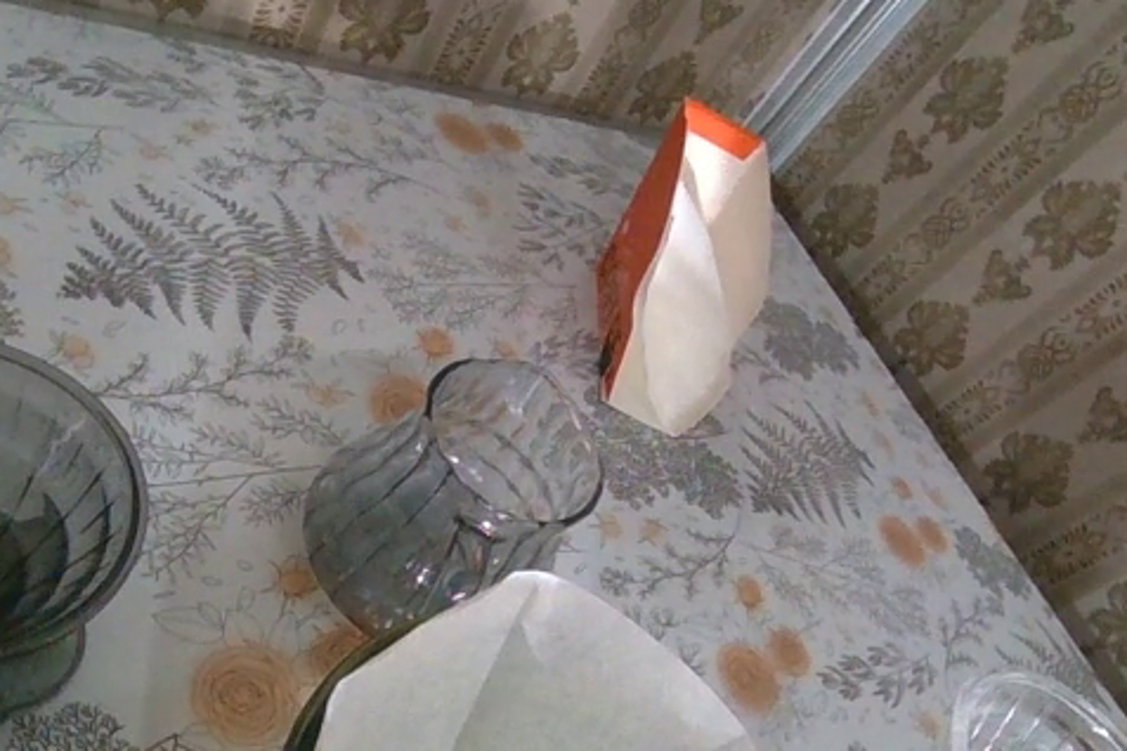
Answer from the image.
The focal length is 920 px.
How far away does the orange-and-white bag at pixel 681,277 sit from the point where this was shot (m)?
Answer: 0.500 m
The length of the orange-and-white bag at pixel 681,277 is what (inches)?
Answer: 6.8 in
